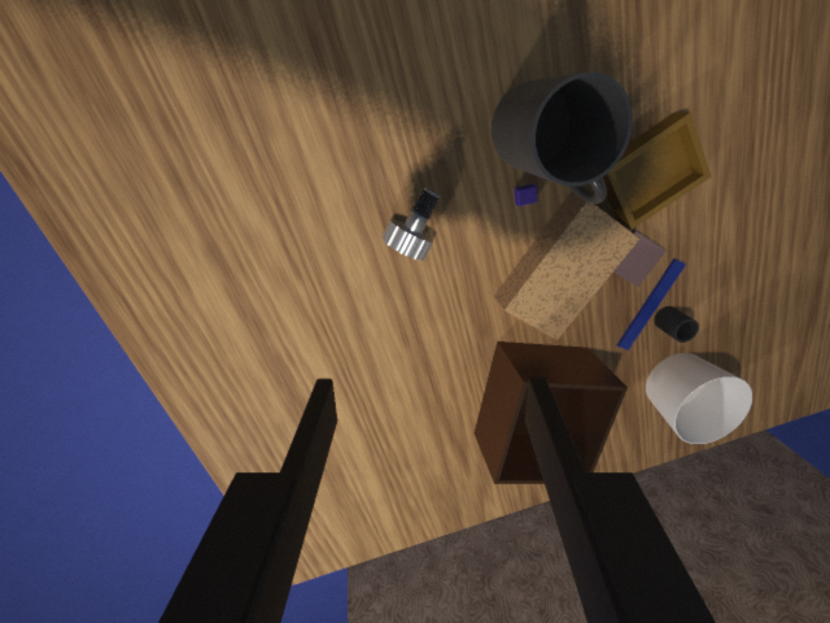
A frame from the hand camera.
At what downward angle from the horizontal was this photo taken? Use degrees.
64

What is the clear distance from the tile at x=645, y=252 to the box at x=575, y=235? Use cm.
1.4

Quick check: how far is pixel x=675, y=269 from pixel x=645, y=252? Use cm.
5.0

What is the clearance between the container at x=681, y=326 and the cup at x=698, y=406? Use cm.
4.2

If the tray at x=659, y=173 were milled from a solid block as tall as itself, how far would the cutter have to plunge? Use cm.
1.7

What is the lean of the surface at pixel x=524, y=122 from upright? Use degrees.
0

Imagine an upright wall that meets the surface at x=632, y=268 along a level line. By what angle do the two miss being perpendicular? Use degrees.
0

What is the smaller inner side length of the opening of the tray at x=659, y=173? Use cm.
6.0

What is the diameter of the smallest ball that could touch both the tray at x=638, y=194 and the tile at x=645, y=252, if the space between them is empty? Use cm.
1.6

